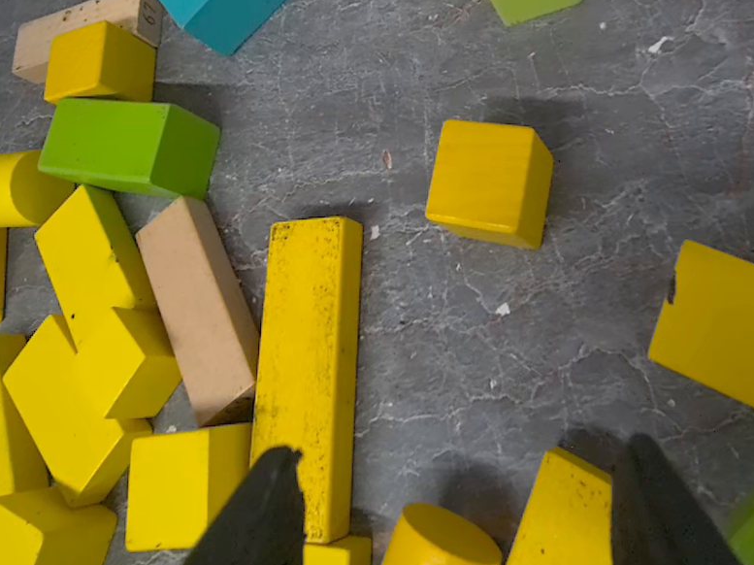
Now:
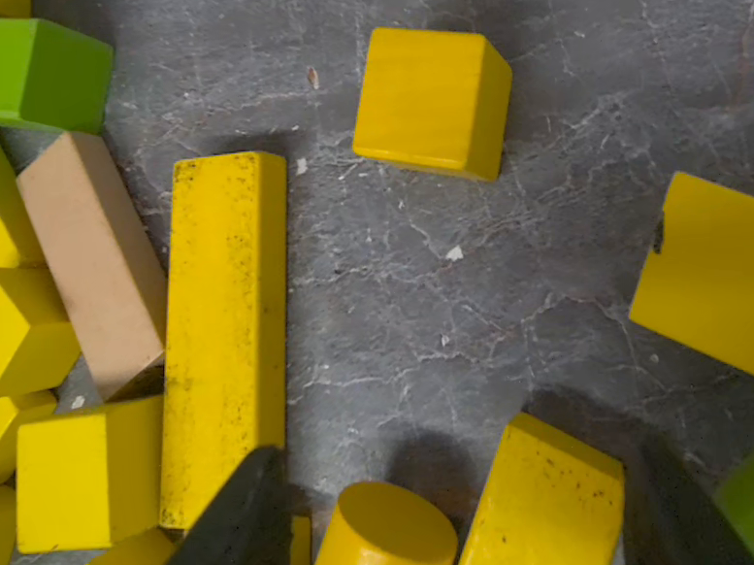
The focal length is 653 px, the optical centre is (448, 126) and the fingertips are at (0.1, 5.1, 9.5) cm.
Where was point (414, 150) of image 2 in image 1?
[476, 217]
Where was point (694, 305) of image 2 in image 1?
[697, 347]
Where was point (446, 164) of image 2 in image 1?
[502, 230]
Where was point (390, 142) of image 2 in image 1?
[457, 210]
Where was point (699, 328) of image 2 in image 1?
[700, 366]
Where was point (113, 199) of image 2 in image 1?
[215, 254]
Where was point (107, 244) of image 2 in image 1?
[210, 291]
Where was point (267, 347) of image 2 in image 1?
[343, 382]
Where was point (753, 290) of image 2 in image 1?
[746, 339]
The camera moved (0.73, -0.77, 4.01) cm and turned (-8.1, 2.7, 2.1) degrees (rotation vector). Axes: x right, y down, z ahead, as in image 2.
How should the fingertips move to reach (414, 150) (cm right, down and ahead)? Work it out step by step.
In image 1: (476, 217)
Lens distortion: small
With the camera's turn undone = (476, 217) rotated by (8.1, -2.7, -2.1) degrees = (447, 124)
Parallax in x = 447 − 414 = 33 px
Pixels from centre = 447 − 448 = -1 px
Depth = (focal length × move right − pixels from centre × move ahead) ÷ parallax = (653 × 0.73 − (-1) × 4.01) ÷ 33 = (476.69 − (-4.01)) ÷ 33 = 480.7 ÷ 33 = 14.6 cm
Right of the camera = (x − centre x) × depth ÷ focal length = (414 − 448) × 14.6 ÷ 653 = -0.8 cm
Down from the camera = (y − centre y) × depth ÷ focal length = (150 − 126) × 14.6 ÷ 653 = 0.5 cm
Offset = (right, down, depth) − fingertips = (-0.8, 0.5, 14.6) − (0.1, 5.1, 9.5) = (-0.9, -4.6, 5.1) cm
Would closing now pinch that exact spot? no
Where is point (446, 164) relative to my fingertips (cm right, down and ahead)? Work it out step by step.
In image 1: (502, 230)
Lens distortion: small, but non-square pixels can throw off triangulation
Depth by eye ≈ 14.9 cm
Right of the camera = (x − centre x) × depth ÷ focal length = (446 − 448) × 14.9 ÷ 653 = 0.0 cm
Down from the camera = (y − centre y) × depth ÷ focal length = (164 − 126) × 14.9 ÷ 653 = 0.9 cm
Offset = (right, down, depth) − fingertips = (0.0, 0.9, 14.9) − (0.1, 5.1, 9.5) = (-0.1, -4.2, 5.4) cm
Would closing now pinch that exact spot? no
